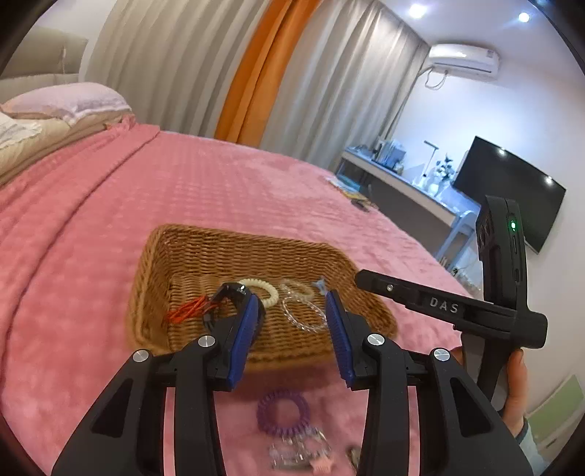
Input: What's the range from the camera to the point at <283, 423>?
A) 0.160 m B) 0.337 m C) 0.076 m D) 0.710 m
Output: A)
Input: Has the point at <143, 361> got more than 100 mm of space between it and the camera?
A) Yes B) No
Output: B)
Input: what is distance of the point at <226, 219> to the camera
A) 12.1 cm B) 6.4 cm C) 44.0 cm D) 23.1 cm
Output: C)
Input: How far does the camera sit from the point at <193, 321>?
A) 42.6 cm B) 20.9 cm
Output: B)
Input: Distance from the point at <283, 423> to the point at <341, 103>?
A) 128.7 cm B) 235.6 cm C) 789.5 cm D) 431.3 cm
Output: B)
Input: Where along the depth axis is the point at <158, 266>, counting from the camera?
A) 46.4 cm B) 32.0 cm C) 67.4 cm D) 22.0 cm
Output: D)
